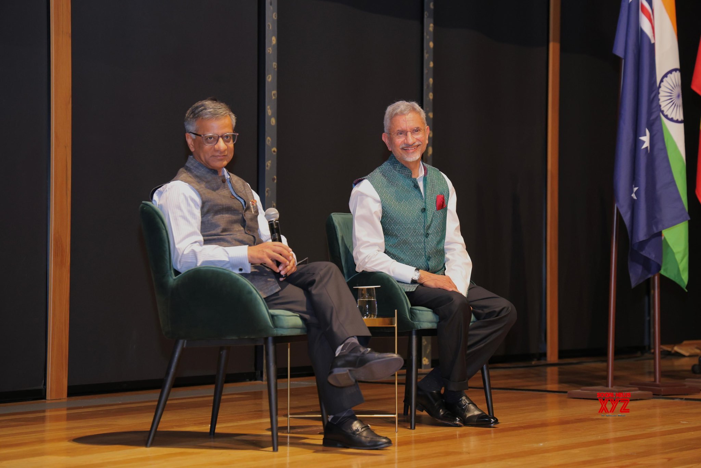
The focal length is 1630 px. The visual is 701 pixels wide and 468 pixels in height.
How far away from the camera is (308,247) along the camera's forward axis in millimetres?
9914

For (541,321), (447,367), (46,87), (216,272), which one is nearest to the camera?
(216,272)

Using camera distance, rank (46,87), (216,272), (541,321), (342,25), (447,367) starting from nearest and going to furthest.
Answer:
1. (216,272)
2. (447,367)
3. (46,87)
4. (342,25)
5. (541,321)

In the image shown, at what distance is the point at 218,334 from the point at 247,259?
0.32 meters

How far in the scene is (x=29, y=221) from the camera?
7762 mm

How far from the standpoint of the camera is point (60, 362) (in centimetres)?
787

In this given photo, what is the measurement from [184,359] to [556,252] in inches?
168

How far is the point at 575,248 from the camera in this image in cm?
1263

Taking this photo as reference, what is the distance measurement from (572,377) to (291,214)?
2.00 meters

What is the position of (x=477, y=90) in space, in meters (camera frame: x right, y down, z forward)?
(0.90, -1.01, 11.55)

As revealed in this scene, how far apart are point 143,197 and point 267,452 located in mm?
3655

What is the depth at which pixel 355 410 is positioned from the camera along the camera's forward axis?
7129 millimetres

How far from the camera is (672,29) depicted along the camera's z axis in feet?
27.1

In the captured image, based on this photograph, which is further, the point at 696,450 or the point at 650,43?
the point at 650,43

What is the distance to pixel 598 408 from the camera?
718 centimetres

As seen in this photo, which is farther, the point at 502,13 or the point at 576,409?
the point at 502,13

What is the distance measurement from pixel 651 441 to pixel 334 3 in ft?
17.3

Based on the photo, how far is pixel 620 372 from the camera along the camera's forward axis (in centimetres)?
1054

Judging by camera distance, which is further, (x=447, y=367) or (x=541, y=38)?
(x=541, y=38)

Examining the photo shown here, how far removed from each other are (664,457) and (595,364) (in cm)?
690

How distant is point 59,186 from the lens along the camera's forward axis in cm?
788

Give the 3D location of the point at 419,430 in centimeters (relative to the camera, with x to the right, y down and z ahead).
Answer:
(26, 72, 602)

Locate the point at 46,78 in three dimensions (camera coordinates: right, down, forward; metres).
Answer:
(-1.47, -0.75, 7.89)
